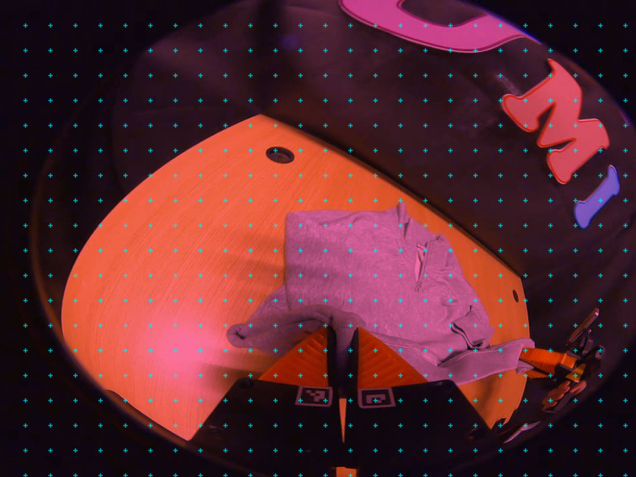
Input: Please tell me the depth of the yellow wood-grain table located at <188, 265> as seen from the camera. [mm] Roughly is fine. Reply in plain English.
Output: Relative to the camera, the yellow wood-grain table located at <188, 265> sits at a depth of 206 mm.
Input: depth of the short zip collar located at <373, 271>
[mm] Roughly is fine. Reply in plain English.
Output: The distance between the camera and the short zip collar located at <373, 271> comes out to 277 mm.
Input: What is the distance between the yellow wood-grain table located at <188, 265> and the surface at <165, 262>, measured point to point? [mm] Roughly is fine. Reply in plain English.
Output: A straight line from the yellow wood-grain table located at <188, 265> to the surface at <165, 262> would be 30 mm long.
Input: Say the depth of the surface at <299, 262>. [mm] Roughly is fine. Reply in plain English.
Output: The surface at <299, 262> sits 245 mm from the camera.
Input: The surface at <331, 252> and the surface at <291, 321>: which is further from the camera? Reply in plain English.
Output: When the surface at <331, 252> and the surface at <291, 321> are compared by camera distance, the farther is the surface at <331, 252>.
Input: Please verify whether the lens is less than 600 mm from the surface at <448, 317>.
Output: Yes.
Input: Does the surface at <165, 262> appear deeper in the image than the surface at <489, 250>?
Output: No.
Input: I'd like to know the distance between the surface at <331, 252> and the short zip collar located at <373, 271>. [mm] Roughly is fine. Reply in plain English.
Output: The actual distance between the surface at <331, 252> and the short zip collar located at <373, 271> is close to 68 mm.
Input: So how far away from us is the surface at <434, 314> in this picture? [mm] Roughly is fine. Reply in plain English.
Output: Measured from the camera, the surface at <434, 314> is 267 mm away.
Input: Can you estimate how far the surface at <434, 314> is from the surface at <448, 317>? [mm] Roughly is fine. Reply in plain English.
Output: As the crow flies, the surface at <448, 317> to the surface at <434, 314> is 36 mm.
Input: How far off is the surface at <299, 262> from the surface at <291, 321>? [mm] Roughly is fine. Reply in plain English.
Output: The real-world distance between the surface at <291, 321> and the surface at <299, 262> is approximately 85 mm.
